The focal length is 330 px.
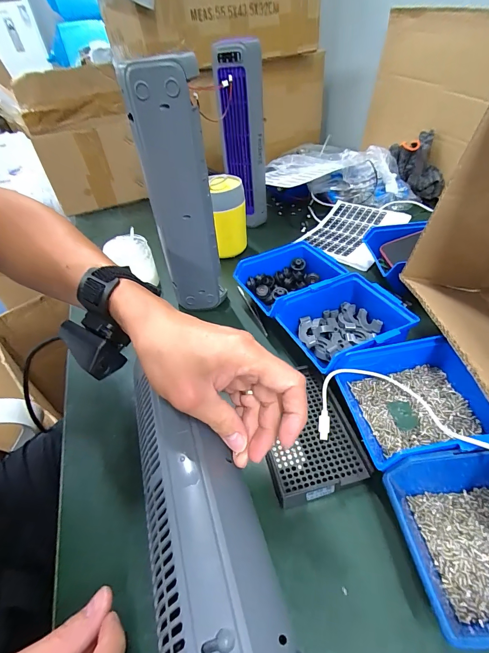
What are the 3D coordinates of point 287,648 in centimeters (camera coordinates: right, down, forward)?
(2.6, 19.1, 19.4)

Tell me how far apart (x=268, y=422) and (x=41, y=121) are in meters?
0.872

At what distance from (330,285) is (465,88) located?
0.624 m

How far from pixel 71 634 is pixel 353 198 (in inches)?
31.67

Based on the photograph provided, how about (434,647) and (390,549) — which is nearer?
(434,647)

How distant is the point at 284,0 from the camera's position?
2.485 feet

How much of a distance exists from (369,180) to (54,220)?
2.070ft

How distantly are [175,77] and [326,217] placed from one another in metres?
0.462

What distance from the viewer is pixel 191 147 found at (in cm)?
37.8

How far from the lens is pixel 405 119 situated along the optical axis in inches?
31.15

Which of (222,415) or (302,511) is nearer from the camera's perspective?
(222,415)

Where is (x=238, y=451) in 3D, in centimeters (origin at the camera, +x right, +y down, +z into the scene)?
(-0.5, 10.2, 26.6)

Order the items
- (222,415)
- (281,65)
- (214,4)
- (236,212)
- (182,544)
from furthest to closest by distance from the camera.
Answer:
(281,65) > (214,4) > (236,212) > (222,415) > (182,544)

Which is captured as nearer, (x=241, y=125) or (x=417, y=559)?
(x=417, y=559)

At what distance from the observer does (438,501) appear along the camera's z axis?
28.5cm

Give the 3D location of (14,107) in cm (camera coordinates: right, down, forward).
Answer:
(-49.0, -46.6, 69.3)

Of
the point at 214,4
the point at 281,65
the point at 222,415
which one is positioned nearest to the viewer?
the point at 222,415

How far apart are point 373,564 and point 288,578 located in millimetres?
69

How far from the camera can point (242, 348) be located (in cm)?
23.2

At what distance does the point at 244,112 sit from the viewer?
1.975ft

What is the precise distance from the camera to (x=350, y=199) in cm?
74.4

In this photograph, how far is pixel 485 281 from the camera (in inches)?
17.52

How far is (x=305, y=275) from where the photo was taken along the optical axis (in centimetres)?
52.6
